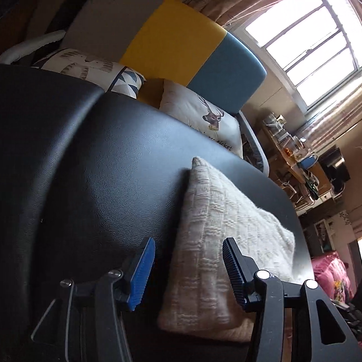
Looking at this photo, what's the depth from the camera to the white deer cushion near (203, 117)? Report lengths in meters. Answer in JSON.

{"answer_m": 0.751}

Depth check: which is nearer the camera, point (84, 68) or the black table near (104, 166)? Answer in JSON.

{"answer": "black table near (104, 166)"}

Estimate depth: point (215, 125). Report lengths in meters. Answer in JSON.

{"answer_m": 0.787}

